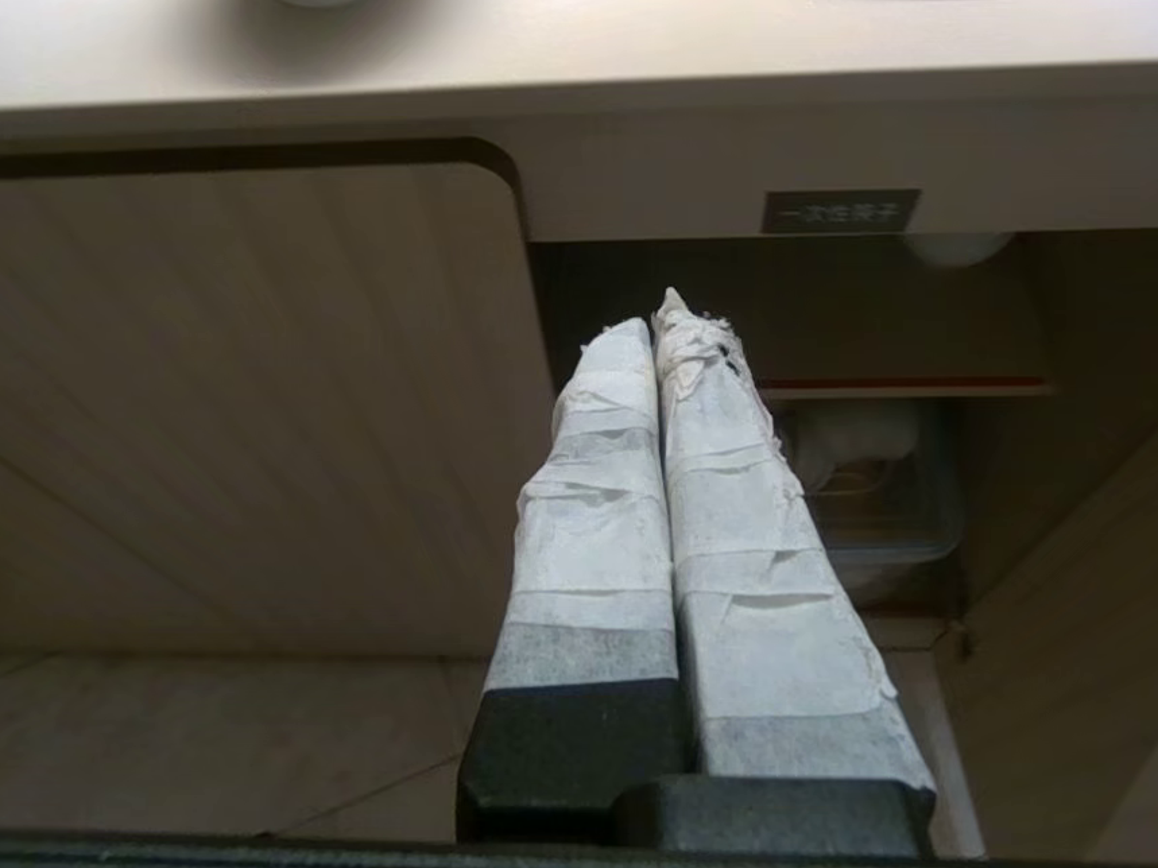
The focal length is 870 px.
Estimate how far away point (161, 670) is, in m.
1.134
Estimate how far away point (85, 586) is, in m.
0.860
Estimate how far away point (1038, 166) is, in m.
0.354
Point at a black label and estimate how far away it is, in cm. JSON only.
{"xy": [823, 212], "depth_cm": 38.9}
